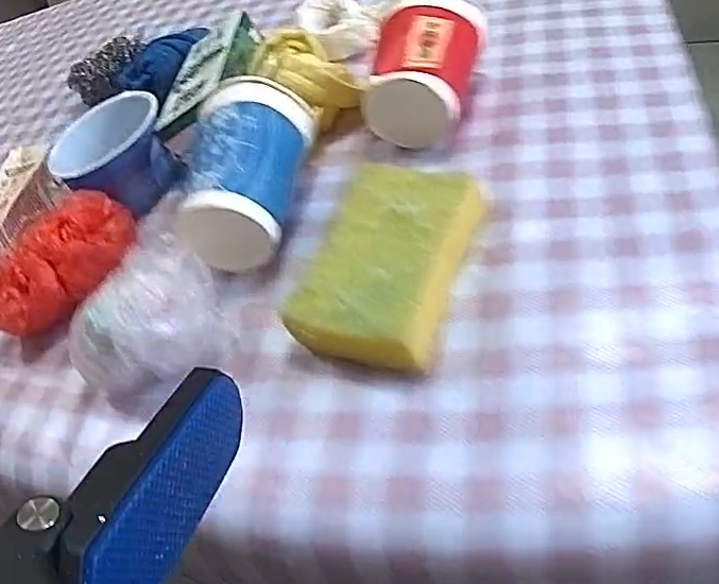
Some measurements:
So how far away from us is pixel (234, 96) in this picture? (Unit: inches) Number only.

13.2

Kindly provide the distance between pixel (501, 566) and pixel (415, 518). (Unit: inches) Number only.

1.4

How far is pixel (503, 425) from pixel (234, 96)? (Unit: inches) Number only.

8.6

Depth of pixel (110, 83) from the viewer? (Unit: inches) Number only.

21.0

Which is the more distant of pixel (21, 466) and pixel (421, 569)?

pixel (21, 466)

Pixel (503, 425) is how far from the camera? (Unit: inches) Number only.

9.5

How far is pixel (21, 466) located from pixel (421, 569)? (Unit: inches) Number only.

8.3

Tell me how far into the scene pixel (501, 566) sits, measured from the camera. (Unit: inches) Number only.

8.4

